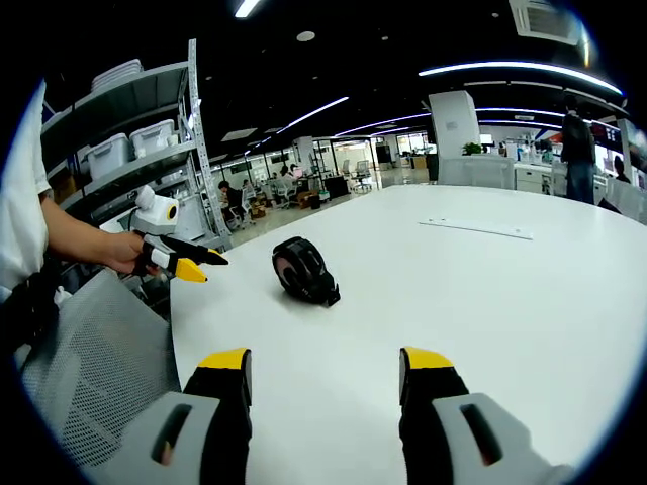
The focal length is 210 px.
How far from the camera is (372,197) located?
93.2cm

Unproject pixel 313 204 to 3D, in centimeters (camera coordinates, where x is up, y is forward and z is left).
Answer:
(96.1, 451.4, 28.4)

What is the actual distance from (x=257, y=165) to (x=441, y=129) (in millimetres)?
4734

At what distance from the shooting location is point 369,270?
348mm

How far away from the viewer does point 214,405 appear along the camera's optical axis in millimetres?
52

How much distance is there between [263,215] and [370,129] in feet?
11.347

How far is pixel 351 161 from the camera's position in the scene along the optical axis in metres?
5.147

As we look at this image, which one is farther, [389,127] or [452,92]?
[389,127]

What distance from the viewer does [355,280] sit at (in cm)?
32.9

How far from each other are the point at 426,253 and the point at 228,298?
1.202ft

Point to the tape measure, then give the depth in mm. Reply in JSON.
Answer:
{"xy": [302, 269], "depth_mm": 275}

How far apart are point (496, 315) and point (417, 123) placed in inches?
233.50

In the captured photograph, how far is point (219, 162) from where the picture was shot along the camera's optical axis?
4.724 metres

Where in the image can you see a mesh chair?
(92, 354)

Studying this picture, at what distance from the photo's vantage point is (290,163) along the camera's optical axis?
17.076ft

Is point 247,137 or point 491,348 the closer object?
point 491,348

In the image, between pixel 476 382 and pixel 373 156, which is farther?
pixel 373 156

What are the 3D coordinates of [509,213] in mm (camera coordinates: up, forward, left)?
(100, 433, -510)

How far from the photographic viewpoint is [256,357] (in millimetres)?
215
